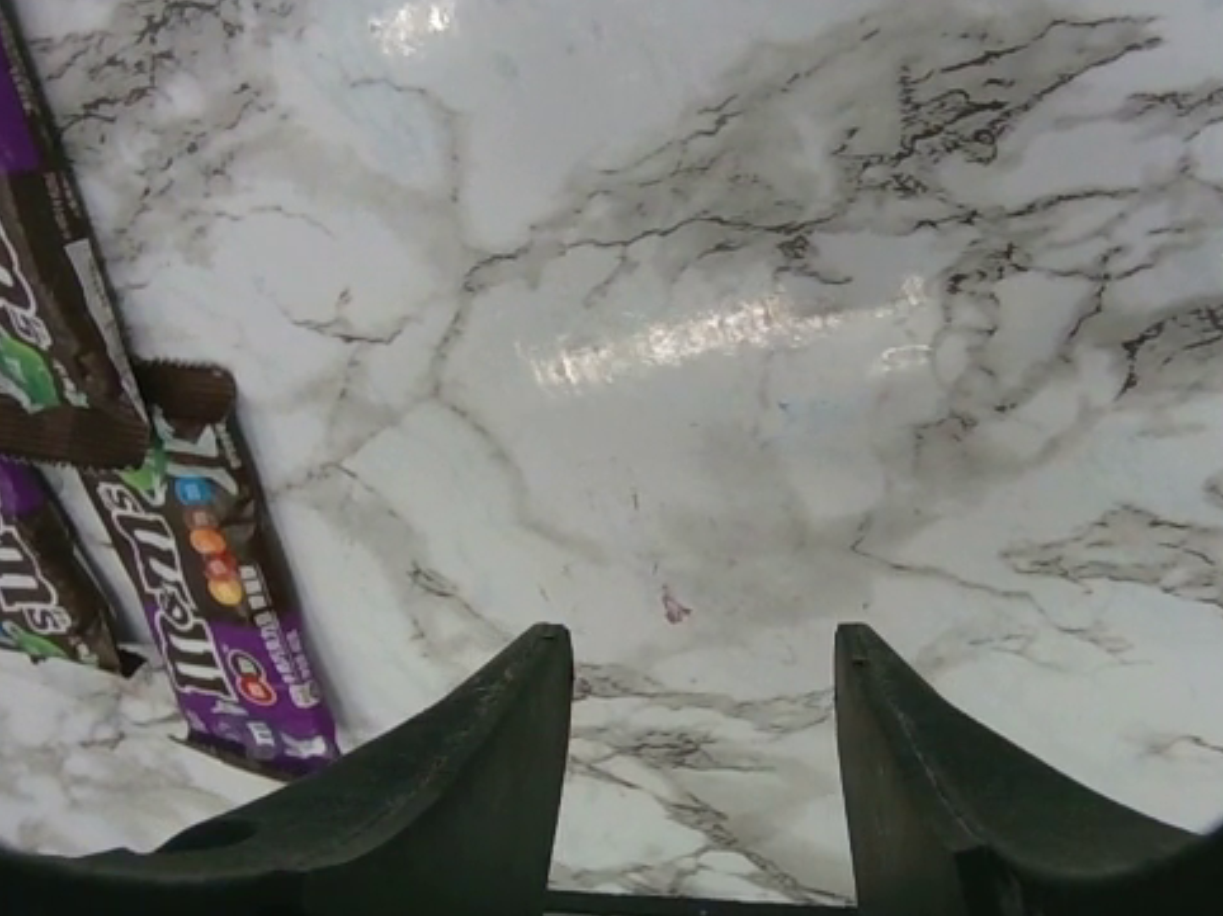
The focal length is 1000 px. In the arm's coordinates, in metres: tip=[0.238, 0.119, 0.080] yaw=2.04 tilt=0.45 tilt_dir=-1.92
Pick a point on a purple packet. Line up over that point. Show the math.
Purple packet: at (189, 516)
Where the gripper would land: (813, 444)
Offset right in the image ≈ -0.162 m
Offset up in the image ≈ -0.038 m
Image right, in the arm's axes = (cos(yaw), sin(yaw)) = (cos(2.04), sin(2.04)) = (-0.452, 0.892)
Image up, in the arm's axes = (-sin(yaw), cos(yaw)) = (-0.892, -0.452)
Move = offset right × image right + offset up × image up = -0.162 × (-0.452, 0.892) + (-0.038) × (-0.892, -0.452) = (0.107, -0.127) m
Goal = tip + move = (0.238, 0.119) + (0.107, -0.127) = (0.345, -0.008) m
Length of the move = √(0.107² + (-0.127)²) = 0.166 m
Lined up before moving (within 0.02 m)? 0.166 ≥ 0.02, so no
